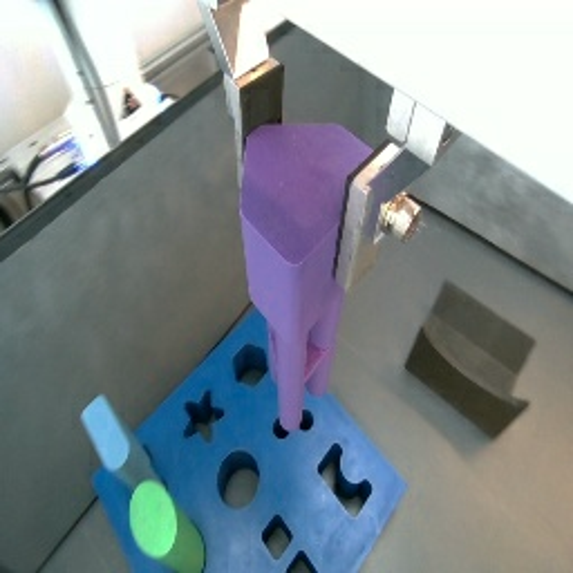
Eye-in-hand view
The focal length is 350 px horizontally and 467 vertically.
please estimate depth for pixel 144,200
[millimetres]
It's 425 millimetres away.
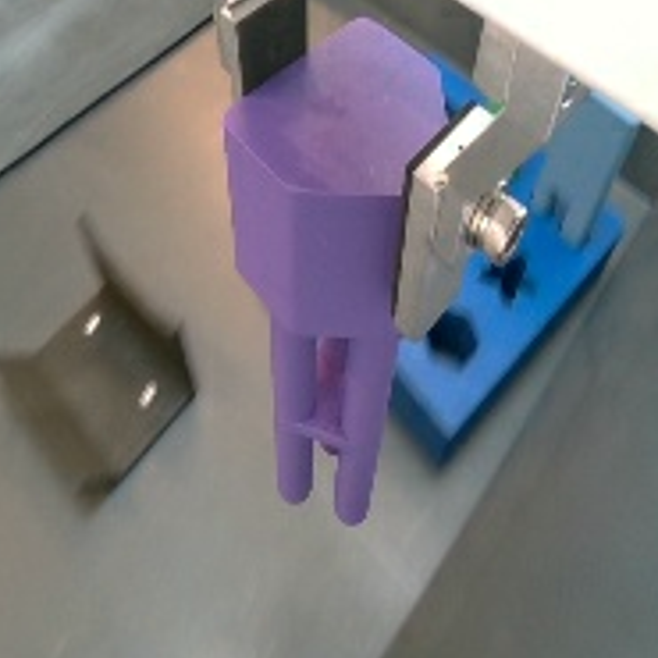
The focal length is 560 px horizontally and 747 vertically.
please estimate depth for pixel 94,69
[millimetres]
It's 591 millimetres away.
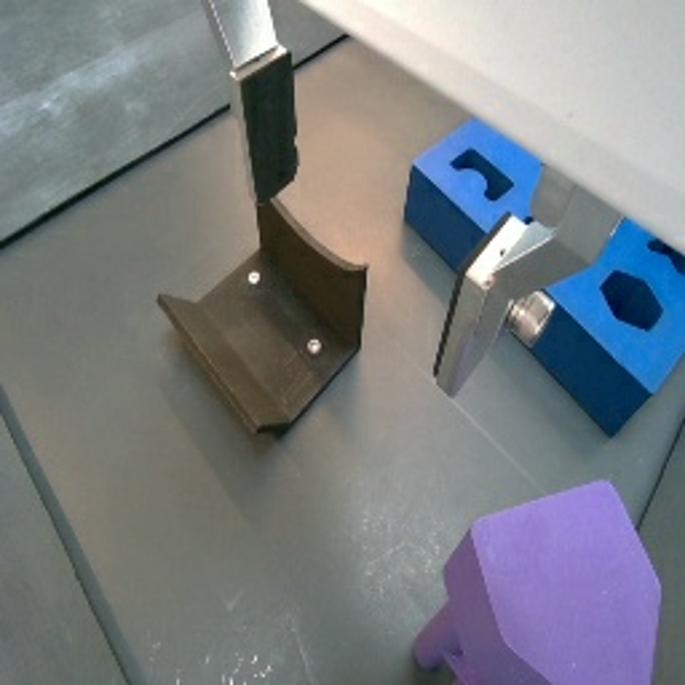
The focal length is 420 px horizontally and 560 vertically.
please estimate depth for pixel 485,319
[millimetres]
It's 114 millimetres away.
